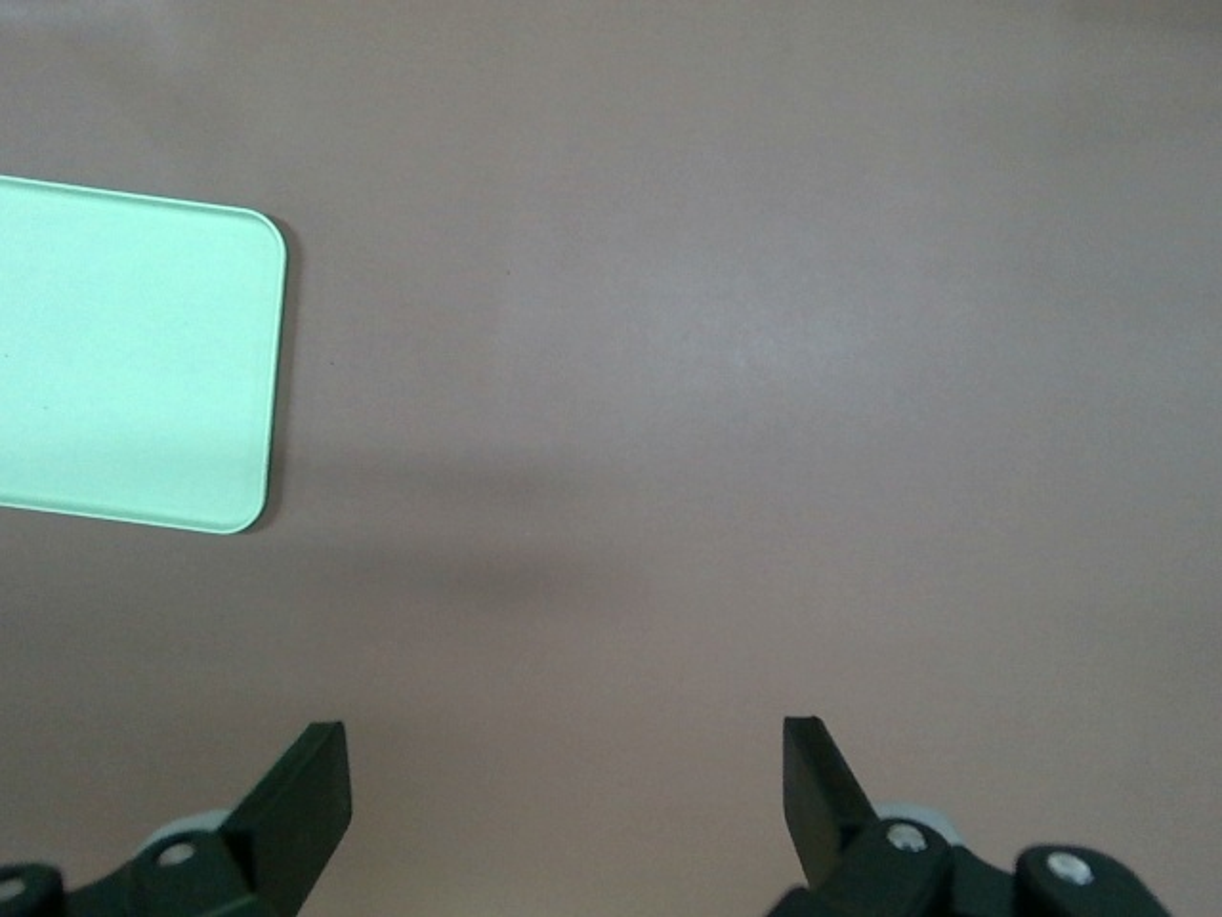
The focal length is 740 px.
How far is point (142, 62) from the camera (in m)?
0.58
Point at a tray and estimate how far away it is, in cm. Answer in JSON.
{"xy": [142, 304], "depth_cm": 59.9}
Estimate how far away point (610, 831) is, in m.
0.64
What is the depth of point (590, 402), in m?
0.61
